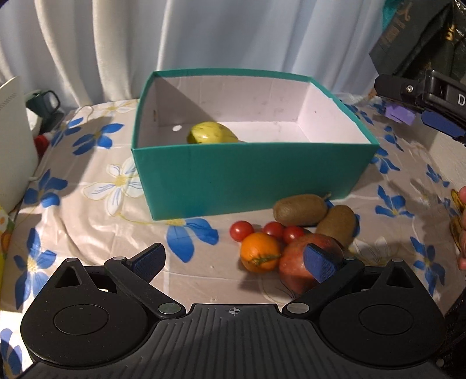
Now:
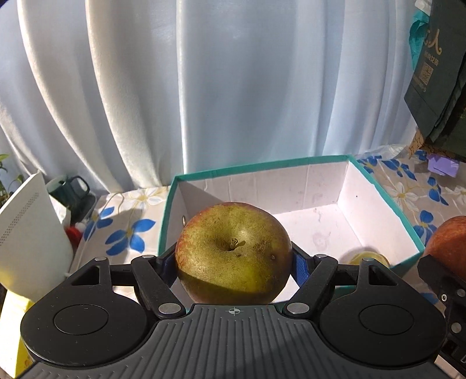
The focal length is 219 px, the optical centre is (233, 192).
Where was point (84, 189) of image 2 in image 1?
[54, 106]
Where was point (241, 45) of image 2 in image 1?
out of view
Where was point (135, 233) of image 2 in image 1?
[103, 134]
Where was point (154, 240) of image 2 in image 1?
[121, 138]
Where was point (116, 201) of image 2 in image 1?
[85, 112]
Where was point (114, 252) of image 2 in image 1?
[80, 152]
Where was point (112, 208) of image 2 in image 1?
[81, 119]
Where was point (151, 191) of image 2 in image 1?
[121, 102]
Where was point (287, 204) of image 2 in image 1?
[250, 113]
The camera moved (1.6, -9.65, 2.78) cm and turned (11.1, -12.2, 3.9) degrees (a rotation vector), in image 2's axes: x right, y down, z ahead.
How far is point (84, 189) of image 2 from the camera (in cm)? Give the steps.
In image 1: (54, 106)
Lens distortion: too large to triangulate
Depth by eye ≈ 45.9 cm
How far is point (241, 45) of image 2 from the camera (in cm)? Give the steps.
In image 1: out of view, so can't triangulate
Depth by eye ≈ 32.1 cm
